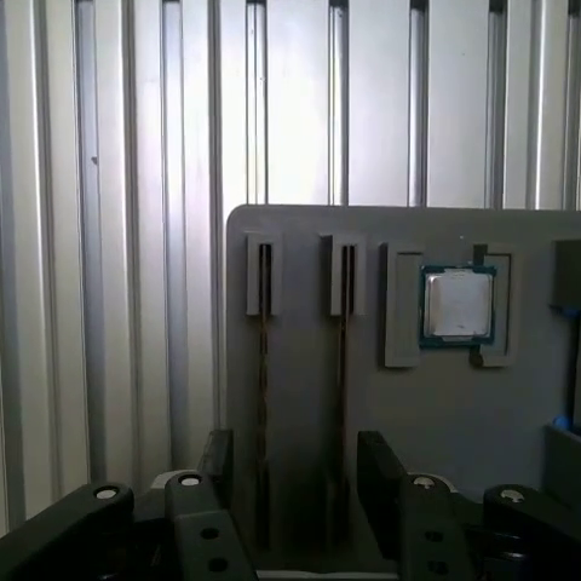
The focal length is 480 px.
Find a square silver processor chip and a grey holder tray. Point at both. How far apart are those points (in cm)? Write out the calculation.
Square silver processor chip: at (459, 293), depth ≈ 21.8 cm
Grey holder tray: at (464, 414), depth ≈ 23.4 cm
Difference in the image plane ≈ 6.0 cm
Depth difference = 23.4 − 21.8 = 1.6 cm
Distance = √(difference in the image plane² + depth difference²) = √(6.0² + 1.6²) = 6.2 cm
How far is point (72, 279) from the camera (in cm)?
22.7
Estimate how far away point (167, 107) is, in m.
0.224
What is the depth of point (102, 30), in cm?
22.0
